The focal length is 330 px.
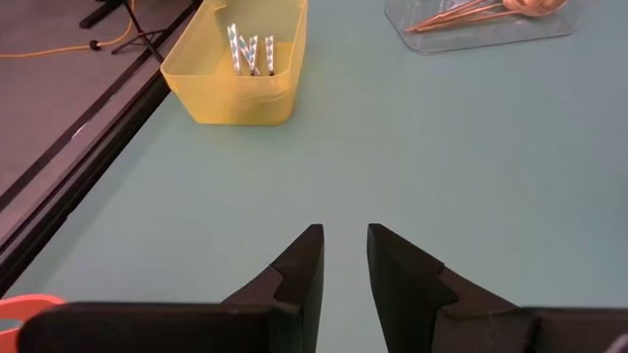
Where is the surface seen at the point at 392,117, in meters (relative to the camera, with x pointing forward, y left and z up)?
(0.348, -0.083, 0.063)

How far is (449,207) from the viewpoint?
0.277 m

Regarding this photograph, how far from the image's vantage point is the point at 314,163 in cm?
31.6

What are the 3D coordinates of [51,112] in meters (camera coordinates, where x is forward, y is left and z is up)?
(1.818, 1.469, 0.360)

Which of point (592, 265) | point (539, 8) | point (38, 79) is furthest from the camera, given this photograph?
point (38, 79)

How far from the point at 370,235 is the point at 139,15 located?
3003mm

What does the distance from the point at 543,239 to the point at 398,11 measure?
1.241 ft

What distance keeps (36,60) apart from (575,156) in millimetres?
2905

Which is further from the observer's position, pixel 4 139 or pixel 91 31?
pixel 91 31

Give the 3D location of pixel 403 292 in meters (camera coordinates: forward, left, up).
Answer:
(0.073, -0.020, -0.026)

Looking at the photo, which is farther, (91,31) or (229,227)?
(91,31)

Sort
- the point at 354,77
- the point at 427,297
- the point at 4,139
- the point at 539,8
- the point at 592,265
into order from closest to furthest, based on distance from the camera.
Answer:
the point at 427,297 → the point at 592,265 → the point at 354,77 → the point at 539,8 → the point at 4,139

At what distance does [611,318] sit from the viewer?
0.114 feet

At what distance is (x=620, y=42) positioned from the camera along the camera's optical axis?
0.407 meters

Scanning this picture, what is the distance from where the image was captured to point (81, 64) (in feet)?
6.890

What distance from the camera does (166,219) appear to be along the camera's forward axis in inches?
11.23

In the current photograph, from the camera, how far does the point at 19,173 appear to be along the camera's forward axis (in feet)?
5.057

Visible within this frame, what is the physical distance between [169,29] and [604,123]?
8.538ft

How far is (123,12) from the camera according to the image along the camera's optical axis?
2.525 metres

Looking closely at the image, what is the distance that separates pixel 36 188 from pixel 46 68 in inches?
42.25

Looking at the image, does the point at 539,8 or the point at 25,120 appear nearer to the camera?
the point at 539,8

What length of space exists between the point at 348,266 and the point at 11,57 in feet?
9.780

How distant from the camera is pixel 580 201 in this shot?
0.272 metres
